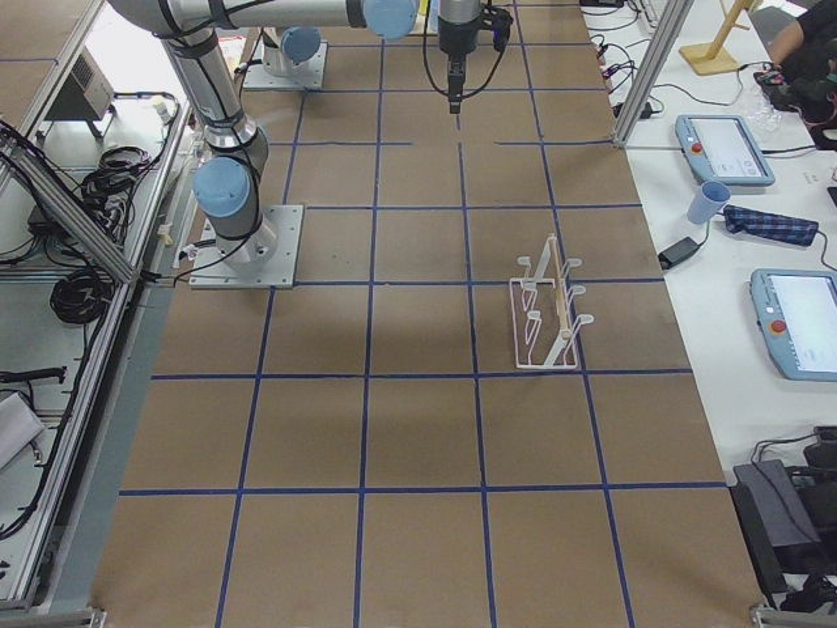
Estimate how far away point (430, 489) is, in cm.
94.4
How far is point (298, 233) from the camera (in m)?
1.249
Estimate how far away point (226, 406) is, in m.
1.030
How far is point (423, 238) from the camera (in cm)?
124.9
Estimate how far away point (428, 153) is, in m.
1.397
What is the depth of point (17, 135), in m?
1.418
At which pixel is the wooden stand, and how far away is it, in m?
(704, 59), 1.711 m
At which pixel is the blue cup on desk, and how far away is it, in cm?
(710, 195), 130.1 cm
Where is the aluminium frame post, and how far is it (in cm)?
(671, 25), 110.1 cm
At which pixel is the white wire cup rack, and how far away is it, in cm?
(546, 329), 111.5 cm
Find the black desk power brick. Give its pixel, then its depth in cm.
(682, 249), 129.2 cm
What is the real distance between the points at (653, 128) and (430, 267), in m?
0.933
